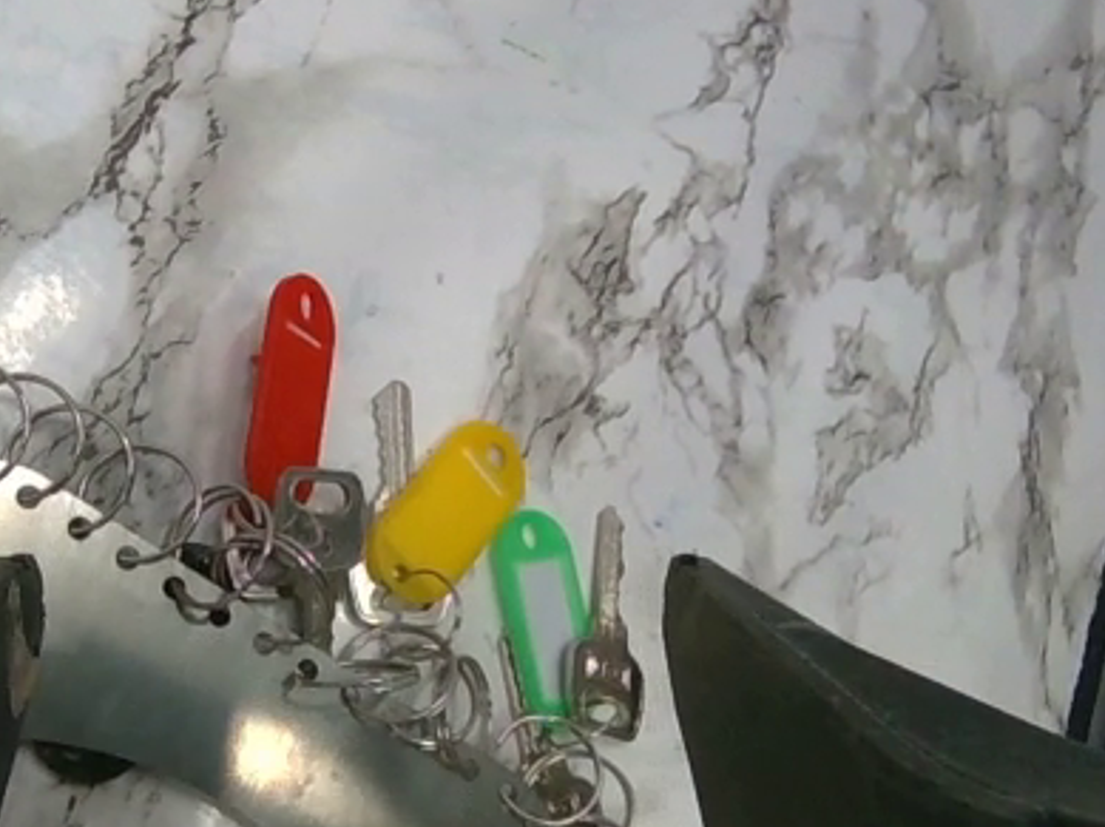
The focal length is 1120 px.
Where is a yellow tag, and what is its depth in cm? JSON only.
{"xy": [430, 532], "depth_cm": 23.2}
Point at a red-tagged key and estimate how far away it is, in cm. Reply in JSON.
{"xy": [296, 325], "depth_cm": 22.2}
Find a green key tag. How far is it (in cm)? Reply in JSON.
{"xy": [532, 552], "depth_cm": 24.8}
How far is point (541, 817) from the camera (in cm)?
23.2
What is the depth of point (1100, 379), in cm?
39.3
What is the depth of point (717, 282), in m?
0.30
